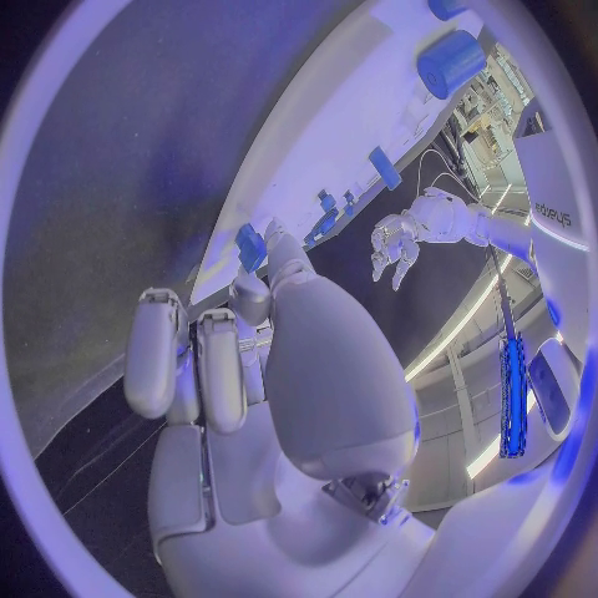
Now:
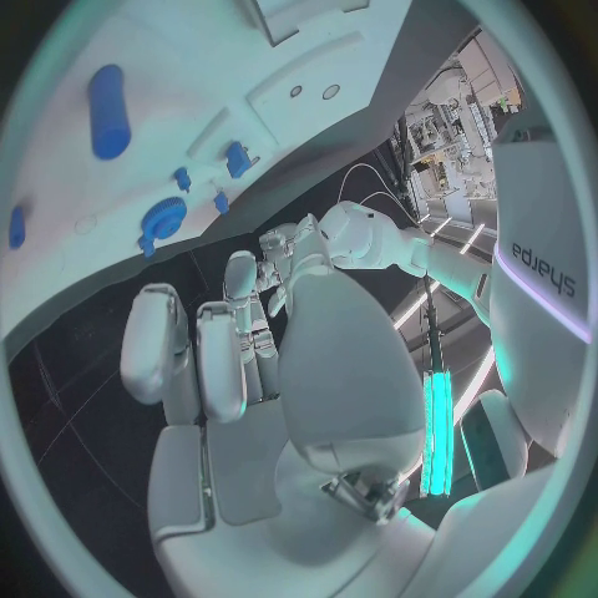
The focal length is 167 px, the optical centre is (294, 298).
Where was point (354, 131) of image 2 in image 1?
[421, 142]
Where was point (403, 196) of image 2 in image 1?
[463, 175]
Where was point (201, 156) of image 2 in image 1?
[360, 183]
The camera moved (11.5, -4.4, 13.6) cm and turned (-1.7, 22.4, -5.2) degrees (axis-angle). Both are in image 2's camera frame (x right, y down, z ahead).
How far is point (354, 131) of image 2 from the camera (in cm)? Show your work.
Match in image 1: (421, 142)
Lens distortion: too large to triangulate
Depth by eye ≈ 27.9 cm
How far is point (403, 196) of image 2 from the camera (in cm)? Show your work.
Match in image 1: (463, 175)
Lens distortion: too large to triangulate
Depth by eye ≈ 58.2 cm
